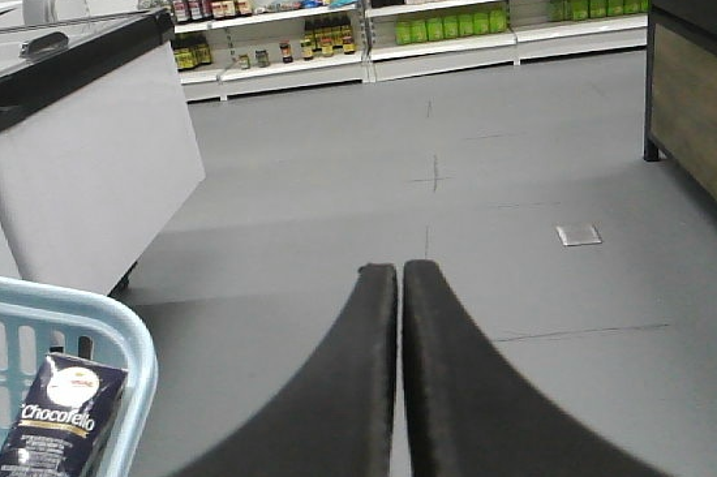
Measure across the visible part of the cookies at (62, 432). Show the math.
Real span ≈ 4.3 cm
Edge pixels: (21, 409), (99, 453)
Span in pixels = √((99 - 21)² + (453 - 409)²) = 90 px
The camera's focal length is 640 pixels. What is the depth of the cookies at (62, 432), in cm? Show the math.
Distance from the camera = focal length × real span / span in pixels = 640 × 4.3 / 90 = 30.6 cm
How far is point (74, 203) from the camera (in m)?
1.307
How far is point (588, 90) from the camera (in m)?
3.290
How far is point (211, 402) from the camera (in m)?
1.521
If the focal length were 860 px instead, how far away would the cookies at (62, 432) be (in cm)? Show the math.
Distance from the camera = focal length × real span / span in pixels = 860 × 4.3 / 90 = 41.1 cm
